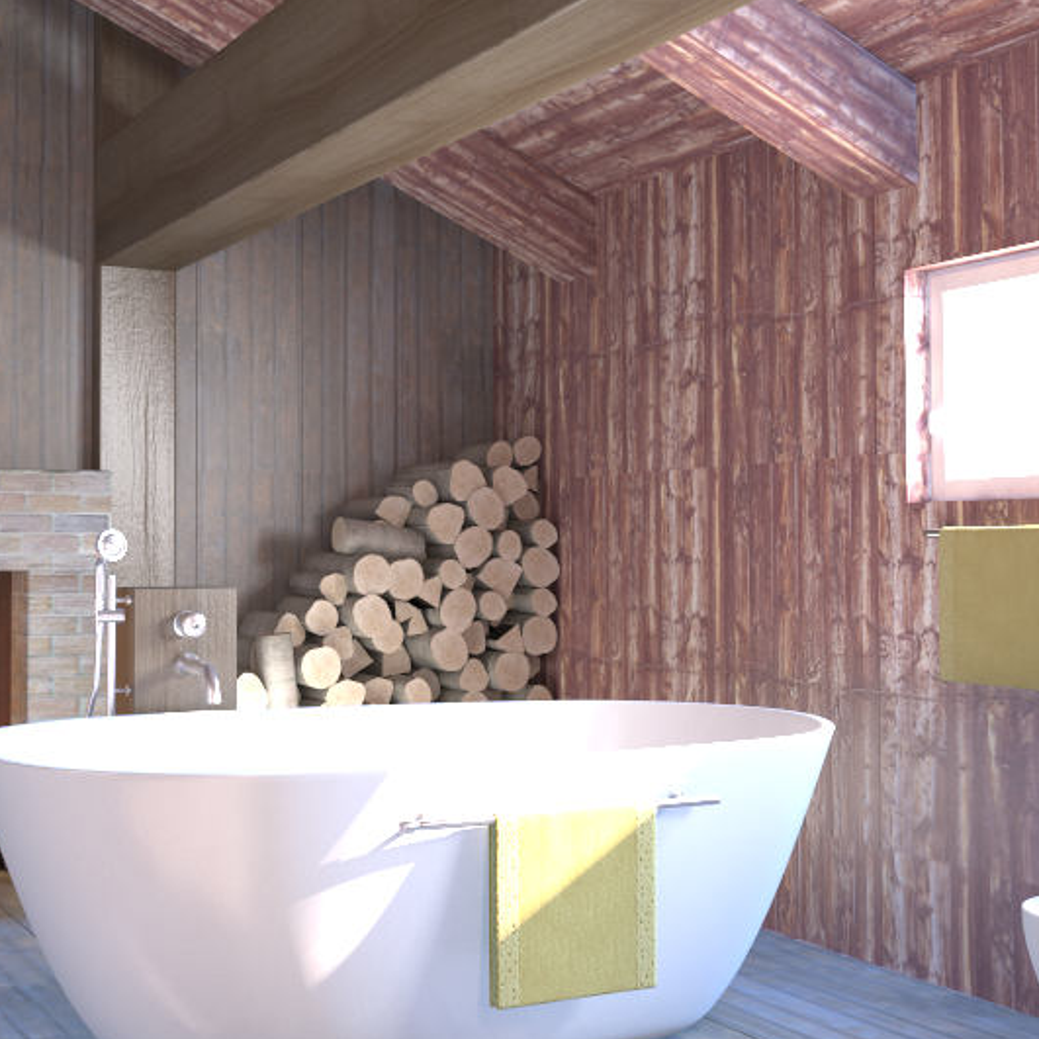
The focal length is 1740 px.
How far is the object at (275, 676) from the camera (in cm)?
551.1
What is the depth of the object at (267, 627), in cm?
573.4
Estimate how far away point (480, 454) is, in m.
6.025
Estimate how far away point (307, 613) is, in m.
5.678
